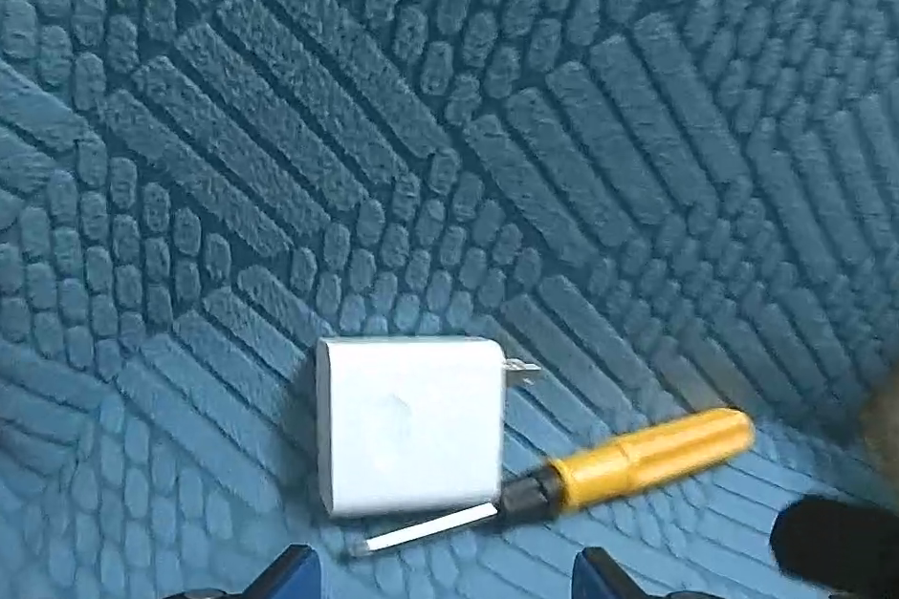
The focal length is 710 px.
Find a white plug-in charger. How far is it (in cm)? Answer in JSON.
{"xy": [409, 415], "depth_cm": 21.0}
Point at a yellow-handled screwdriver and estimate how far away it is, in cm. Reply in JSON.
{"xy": [648, 458], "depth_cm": 24.8}
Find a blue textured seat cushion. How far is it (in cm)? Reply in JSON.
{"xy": [669, 96], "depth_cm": 17.4}
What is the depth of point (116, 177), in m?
0.158
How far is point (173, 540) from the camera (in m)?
0.200
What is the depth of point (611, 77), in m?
0.168
